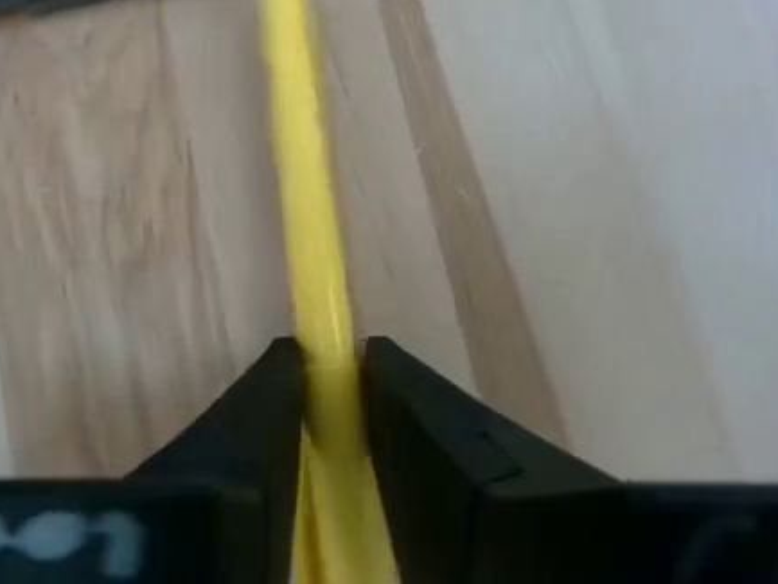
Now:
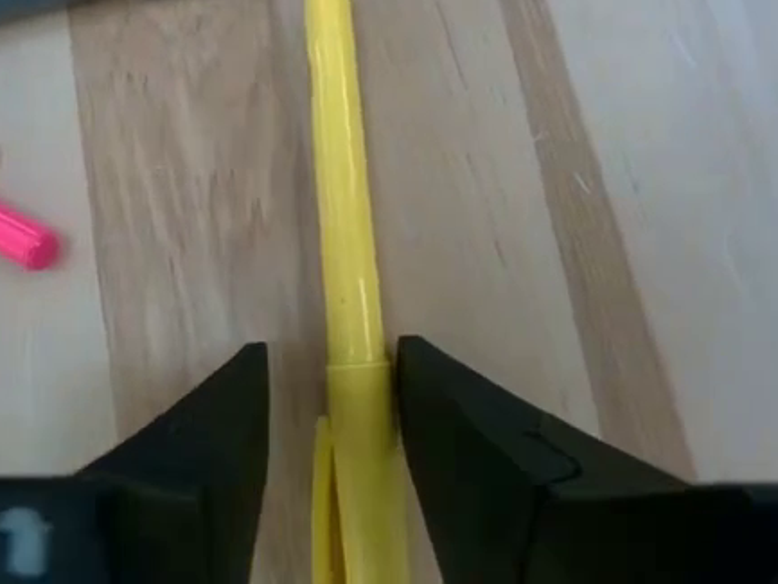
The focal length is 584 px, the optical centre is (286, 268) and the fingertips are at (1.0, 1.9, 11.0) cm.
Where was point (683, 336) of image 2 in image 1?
[563, 338]
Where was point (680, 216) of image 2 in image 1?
[555, 222]
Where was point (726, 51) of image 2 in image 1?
[594, 65]
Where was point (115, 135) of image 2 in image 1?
[3, 158]
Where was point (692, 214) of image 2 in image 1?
[567, 220]
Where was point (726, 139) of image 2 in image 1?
[596, 148]
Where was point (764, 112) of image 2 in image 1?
[629, 122]
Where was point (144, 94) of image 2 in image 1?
[32, 116]
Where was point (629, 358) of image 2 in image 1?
[513, 362]
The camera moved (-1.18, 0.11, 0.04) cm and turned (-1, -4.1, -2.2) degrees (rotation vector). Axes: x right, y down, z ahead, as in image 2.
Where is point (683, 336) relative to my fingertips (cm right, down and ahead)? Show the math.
Match in image 1: (563, 338)
Lens distortion: small
Without the rotation = (563, 338) rotated by (1, 4.1, 2.2) degrees = (613, 342)
Shift in x = 613 - 683 = -70 px
Pixels from centre = 613 - 286 = 327 px
Depth = (focal length × move right - pixels from centre × move ahead) / shift = (584 × (-1.18) - 327 × 0.04) / (-70) = (-689.12 - 13.08) / (-70) = -702.2 / (-70) = 10.0 cm
Right of the camera = (x - centre x) × depth / focal length = (683 - 286) × 10.0 / 584 = 6.8 cm
Down from the camera = (y - centre y) × depth / focal length = (336 - 268) × 10.0 / 584 = 1.2 cm
Offset = (right, down, depth) - fingertips = (6.8, 1.2, 10.0) - (1.0, 1.9, 11.0) = (5.8, -0.7, -1.0) cm
Between the fingers? no
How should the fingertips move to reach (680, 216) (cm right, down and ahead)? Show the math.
Match in image 1: (555, 222)
Lens distortion: small
Without the rotation = (555, 222) rotated by (1, 4.1, 2.2) degrees = (610, 221)
Shift in x = 610 - 680 = -70 px
Pixels from centre = 610 - 286 = 324 px
Depth = (focal length × move right - pixels from centre × move ahead) / shift = (584 × (-1.18) - 324 × 0.04) / (-70) = (-689.12 - 12.96) / (-70) = -702.08 / (-70) = 10.0 cm
Right of the camera = (x - centre x) × depth / focal length = (680 - 286) × 10.0 / 584 = 6.7 cm
Down from the camera = (y - centre y) × depth / focal length = (216 - 268) × 10.0 / 584 = -0.9 cm
Offset = (right, down, depth) - fingertips = (6.7, -0.9, 10.0) - (1.0, 1.9, 11.0) = (5.7, -2.8, -1.0) cm
Between the fingers? no
